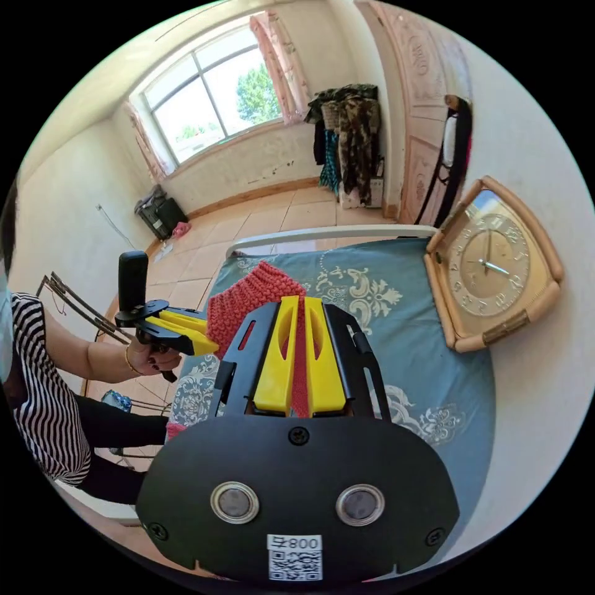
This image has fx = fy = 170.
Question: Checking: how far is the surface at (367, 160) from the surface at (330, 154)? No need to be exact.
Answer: Approx. 39 centimeters

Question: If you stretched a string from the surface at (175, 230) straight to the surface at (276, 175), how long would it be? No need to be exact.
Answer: Approx. 200 centimeters

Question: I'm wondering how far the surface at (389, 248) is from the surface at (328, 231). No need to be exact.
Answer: Approx. 23 centimeters

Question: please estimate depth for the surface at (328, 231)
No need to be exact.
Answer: Approx. 54 centimeters

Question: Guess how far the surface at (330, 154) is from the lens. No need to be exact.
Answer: Approx. 128 centimeters

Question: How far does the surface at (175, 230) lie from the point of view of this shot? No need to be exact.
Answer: Approx. 246 centimeters

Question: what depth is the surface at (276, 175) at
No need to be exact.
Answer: Approx. 208 centimeters

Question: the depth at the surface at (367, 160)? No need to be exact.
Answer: Approx. 112 centimeters

